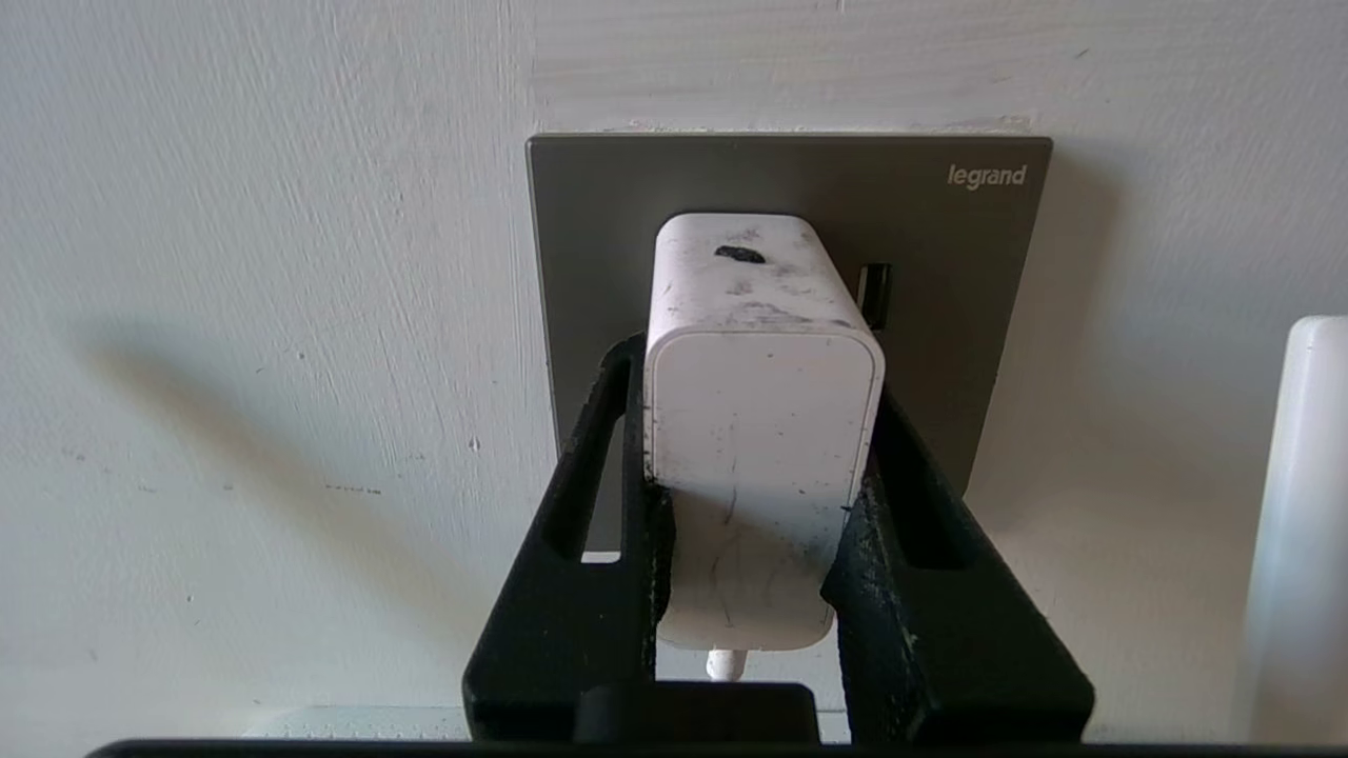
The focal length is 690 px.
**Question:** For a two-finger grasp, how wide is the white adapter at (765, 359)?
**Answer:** approximately 2.9 cm

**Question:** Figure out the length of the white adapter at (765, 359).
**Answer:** approximately 7.0 cm

